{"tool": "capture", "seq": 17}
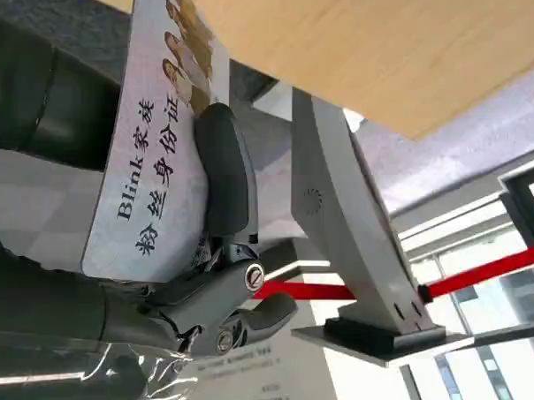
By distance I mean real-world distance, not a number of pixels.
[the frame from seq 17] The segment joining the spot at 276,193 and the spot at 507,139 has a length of 1.53 m.
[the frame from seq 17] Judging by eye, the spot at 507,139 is 2.63 m from the camera.
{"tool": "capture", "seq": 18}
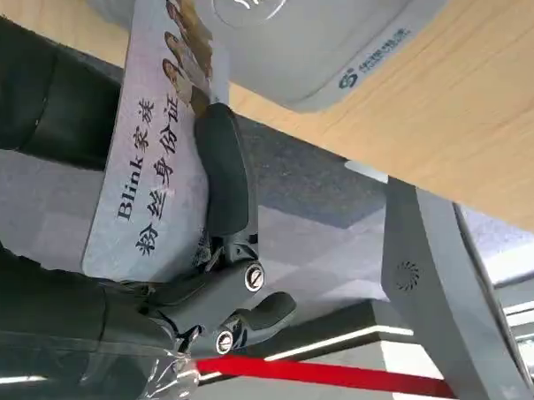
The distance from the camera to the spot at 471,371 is 1.00 m.
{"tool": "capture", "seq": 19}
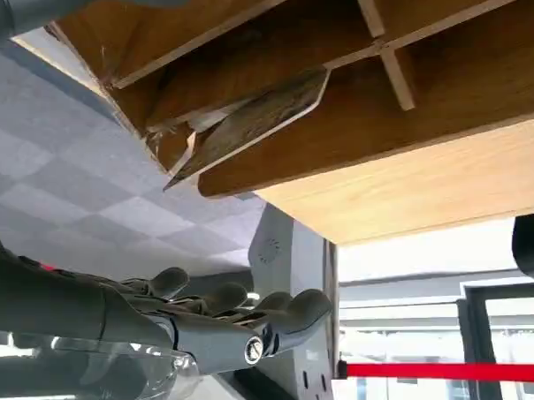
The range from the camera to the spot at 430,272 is 3.17 m.
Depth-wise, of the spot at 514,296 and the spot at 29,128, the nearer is the spot at 29,128.
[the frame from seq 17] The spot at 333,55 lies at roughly 0.37 m from the camera.
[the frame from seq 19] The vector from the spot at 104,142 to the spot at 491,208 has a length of 1.69 m.
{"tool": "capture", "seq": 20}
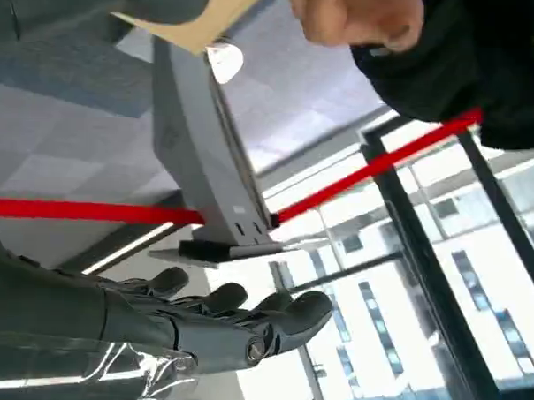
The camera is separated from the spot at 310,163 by 3.64 m.
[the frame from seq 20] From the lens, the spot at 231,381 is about 3.01 m away.
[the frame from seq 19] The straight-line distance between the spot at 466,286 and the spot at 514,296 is 0.34 m.
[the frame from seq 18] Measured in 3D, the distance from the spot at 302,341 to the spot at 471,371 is 2.84 m.
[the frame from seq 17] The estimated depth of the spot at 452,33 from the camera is 0.38 m.
